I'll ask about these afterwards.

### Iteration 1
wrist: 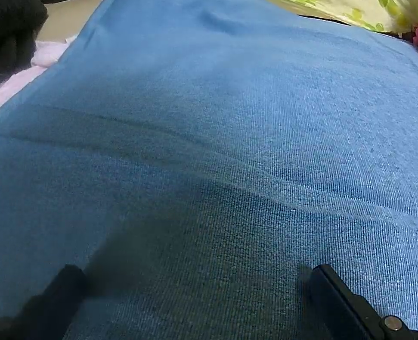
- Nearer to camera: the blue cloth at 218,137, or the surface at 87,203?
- the surface at 87,203
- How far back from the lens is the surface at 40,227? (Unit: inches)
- 4.9 inches

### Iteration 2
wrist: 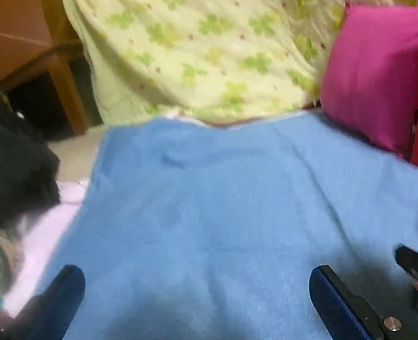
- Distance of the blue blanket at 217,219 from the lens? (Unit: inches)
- 17.5 inches
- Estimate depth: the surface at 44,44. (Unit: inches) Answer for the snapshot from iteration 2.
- 30.9 inches
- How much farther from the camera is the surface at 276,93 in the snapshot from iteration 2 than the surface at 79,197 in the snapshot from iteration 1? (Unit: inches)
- 29.7 inches
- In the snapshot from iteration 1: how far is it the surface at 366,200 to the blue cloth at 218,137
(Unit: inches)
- 4.0 inches
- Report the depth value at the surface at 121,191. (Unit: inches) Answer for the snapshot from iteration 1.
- 5.6 inches
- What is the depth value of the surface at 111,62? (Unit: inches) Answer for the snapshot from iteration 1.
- 11.2 inches
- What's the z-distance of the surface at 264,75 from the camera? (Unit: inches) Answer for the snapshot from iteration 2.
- 36.4 inches
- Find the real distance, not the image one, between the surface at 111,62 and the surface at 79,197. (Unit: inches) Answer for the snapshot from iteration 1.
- 8.3 inches
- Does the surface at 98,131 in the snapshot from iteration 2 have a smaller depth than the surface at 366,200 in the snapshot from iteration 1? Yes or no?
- no
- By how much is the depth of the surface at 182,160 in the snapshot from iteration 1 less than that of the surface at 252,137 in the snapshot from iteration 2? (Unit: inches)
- 20.6 inches
